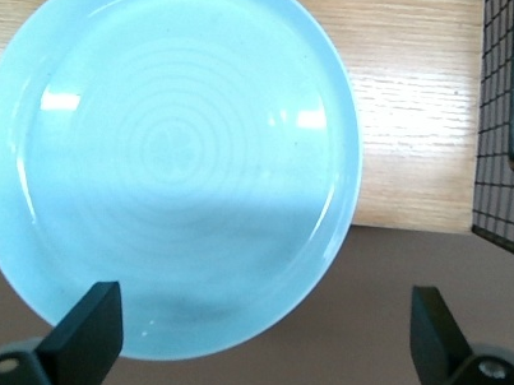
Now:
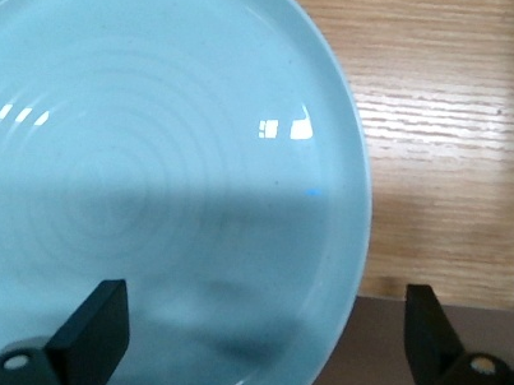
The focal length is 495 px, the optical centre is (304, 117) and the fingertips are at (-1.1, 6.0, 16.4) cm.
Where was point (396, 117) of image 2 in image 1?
[382, 97]
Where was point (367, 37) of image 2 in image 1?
[362, 39]
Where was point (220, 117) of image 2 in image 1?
[255, 97]
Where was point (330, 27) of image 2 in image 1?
[335, 31]
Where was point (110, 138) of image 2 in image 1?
[174, 112]
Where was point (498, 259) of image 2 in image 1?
[453, 197]
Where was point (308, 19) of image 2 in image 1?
[318, 26]
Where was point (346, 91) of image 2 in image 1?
[346, 80]
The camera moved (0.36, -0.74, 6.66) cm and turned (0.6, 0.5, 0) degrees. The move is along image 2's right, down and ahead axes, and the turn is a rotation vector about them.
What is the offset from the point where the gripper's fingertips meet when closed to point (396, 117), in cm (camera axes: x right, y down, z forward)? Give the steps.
In image 1: (382, 97)
Lens distortion: small
Without the rotation = (382, 97) rotated by (-0.6, -0.5, 0) degrees = (378, 102)
Shift in x = 378 - 396 = -18 px
Pixels from centre = 378 - 304 = 74 px
Depth = (focal length * move right - pixels from centre * move ahead) / shift = (495 * 0.36 - 74 * 6.66) / (-18) = (178.2 - 492.84) / (-18) = -314.64 / (-18) = 17.5 cm
Right of the camera = (x - centre x) * depth / focal length = (396 - 304) * 17.5 / 495 = 3.3 cm
Down from the camera = (y - centre y) * depth / focal length = (117 - 117) * 17.5 / 495 = 0.0 cm
Offset = (right, down, depth) - fingertips = (3.3, 0.0, 17.5) - (-1.1, 6.0, 16.4) = (4.4, -6.0, 1.1) cm
Is that point where the fingertips would close? no
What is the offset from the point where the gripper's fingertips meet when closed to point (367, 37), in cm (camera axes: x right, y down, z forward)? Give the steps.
In image 1: (362, 39)
Lens distortion: small
Without the rotation = (362, 39) rotated by (-0.6, -0.5, 0) degrees = (358, 44)
Shift in x = 358 - 367 = -9 px, too small to triangulate
Depth by eye: about 17.6 cm
Right of the camera = (x - centre x) * depth / focal length = (367 - 304) * 17.6 / 495 = 2.2 cm
Down from the camera = (y - centre y) * depth / focal length = (37 - 117) * 17.6 / 495 = -2.8 cm
Offset = (right, down, depth) - fingertips = (2.2, -2.8, 17.6) - (-1.1, 6.0, 16.4) = (3.3, -8.8, 1.2) cm
Is that point where the fingertips would close? no
